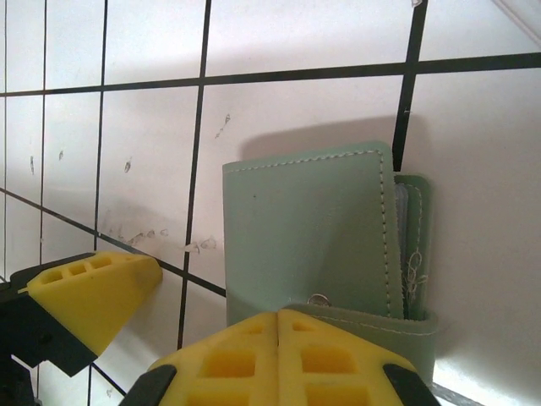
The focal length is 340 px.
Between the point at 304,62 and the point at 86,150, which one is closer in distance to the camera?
the point at 304,62

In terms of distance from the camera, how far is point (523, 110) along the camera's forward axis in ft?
0.293

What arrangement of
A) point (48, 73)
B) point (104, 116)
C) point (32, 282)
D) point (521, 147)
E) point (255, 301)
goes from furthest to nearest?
point (48, 73) → point (104, 116) → point (32, 282) → point (255, 301) → point (521, 147)

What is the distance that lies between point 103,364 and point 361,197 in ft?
0.767

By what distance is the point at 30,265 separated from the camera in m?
0.316

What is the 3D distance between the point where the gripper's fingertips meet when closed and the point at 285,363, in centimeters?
3.0

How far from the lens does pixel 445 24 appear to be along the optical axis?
0.327ft

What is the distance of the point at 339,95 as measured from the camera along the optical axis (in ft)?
0.397

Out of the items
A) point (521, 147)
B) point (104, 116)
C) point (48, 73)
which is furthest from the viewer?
point (48, 73)

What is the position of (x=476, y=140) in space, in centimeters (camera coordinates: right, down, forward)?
(6.0, -1.9, 9.6)

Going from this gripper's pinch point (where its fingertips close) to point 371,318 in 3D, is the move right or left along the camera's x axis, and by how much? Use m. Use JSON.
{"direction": "right", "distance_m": 0.026}

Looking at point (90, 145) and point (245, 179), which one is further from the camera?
point (90, 145)

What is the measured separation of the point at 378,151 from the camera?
0.316 feet

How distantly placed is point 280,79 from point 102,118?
0.146m

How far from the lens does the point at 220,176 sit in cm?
15.9

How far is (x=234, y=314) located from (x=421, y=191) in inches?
3.23

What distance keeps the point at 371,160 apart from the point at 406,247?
32 mm

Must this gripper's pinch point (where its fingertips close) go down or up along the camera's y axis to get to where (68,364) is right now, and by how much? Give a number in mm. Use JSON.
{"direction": "down", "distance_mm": 51}

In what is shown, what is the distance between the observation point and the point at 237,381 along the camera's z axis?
58 millimetres

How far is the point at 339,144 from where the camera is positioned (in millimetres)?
122

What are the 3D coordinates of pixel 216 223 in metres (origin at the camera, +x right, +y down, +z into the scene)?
(-0.026, 0.008, 0.162)

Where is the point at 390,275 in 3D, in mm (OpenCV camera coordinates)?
(34, 20, 95)

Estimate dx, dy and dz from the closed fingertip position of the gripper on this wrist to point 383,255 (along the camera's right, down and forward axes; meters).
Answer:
(0.031, -0.020, 0.003)

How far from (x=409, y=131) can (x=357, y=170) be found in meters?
0.024

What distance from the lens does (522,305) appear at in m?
0.091

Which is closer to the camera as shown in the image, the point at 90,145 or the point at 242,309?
the point at 242,309

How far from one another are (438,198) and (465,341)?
0.044 metres
